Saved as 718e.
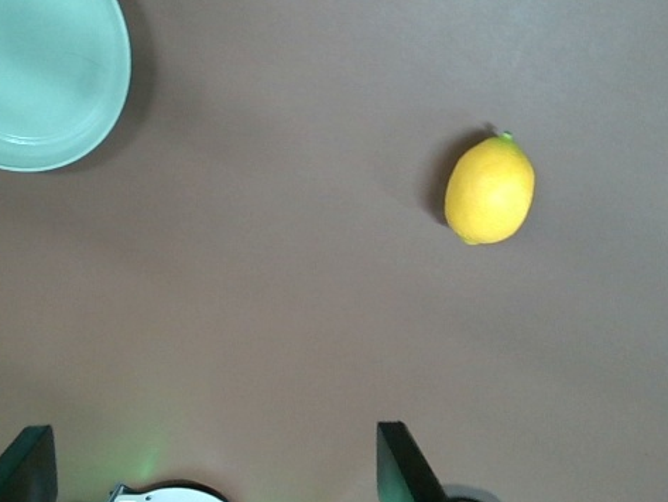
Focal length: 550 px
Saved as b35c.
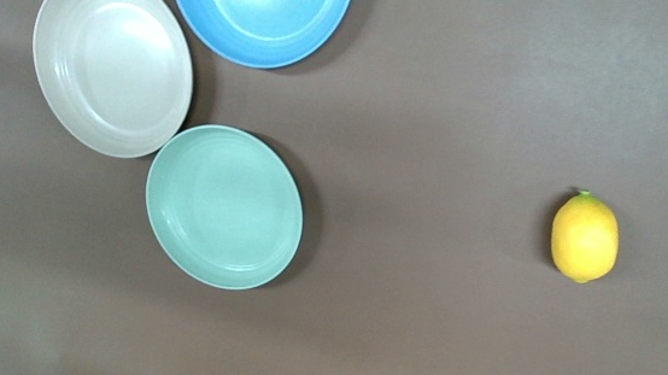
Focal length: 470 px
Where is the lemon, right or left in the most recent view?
right
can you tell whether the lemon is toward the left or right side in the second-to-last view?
right
